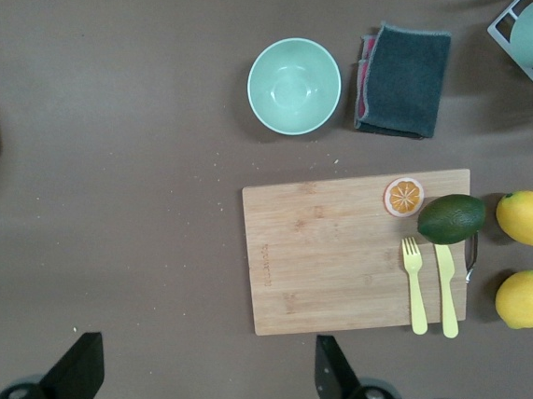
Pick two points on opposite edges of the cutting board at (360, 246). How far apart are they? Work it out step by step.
Real size ≈ 23.6 cm
Endpoints: (355, 178), (367, 327)
Apparent size = √((367 − 355)² + (327 − 178)²) = 149 px
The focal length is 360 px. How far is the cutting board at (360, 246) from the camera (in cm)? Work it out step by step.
Distance = focal length × real size ÷ apparent size = 360 × 23.6 ÷ 149 = 57.0 cm
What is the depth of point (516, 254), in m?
0.547
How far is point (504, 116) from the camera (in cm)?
51.2
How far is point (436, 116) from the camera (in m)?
0.497
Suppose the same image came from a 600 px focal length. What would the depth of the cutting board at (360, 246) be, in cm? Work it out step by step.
Distance = focal length × real size ÷ apparent size = 600 × 23.6 ÷ 149 = 95.0 cm
